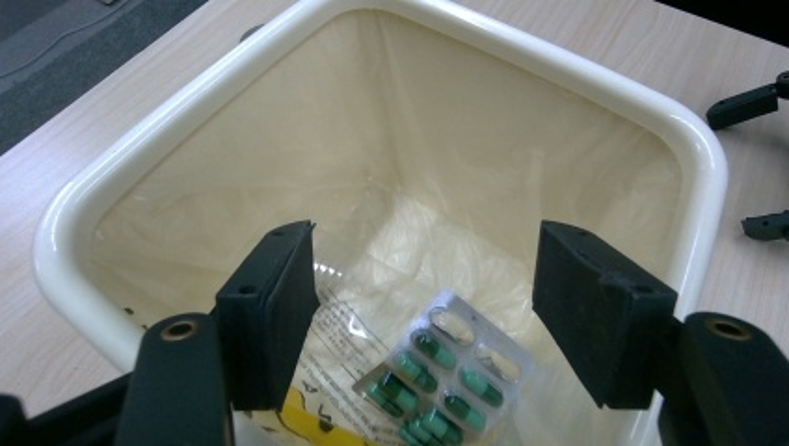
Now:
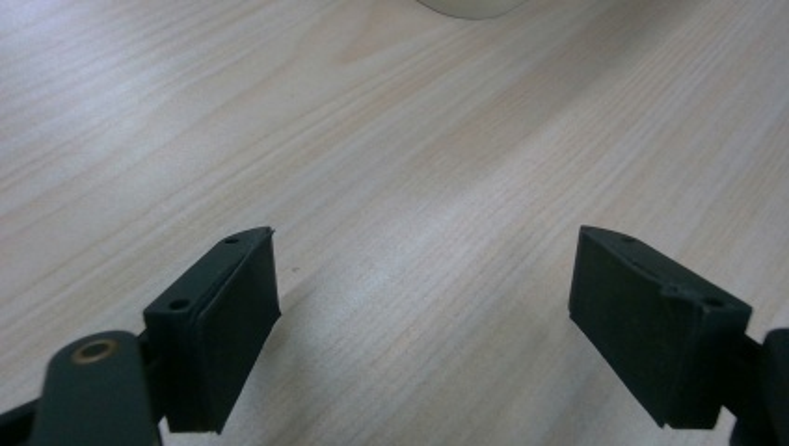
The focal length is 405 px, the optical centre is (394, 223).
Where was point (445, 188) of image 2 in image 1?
out of view
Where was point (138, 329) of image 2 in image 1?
on the gripper
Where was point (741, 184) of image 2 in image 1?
out of view
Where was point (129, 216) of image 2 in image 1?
out of view
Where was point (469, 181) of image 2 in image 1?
out of view
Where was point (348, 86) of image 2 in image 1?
out of view
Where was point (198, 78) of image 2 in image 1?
out of view
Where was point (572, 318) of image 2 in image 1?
on the gripper
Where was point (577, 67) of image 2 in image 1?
out of view
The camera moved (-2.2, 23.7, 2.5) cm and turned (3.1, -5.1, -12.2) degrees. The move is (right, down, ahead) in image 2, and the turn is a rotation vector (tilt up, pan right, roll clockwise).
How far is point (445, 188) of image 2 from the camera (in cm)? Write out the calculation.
In image 1: out of view, so can't triangulate
Depth ≈ 13.4 cm
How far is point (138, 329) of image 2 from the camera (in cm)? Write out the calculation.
In image 1: it moves with the camera, so can't triangulate
Depth ≈ 10.8 cm
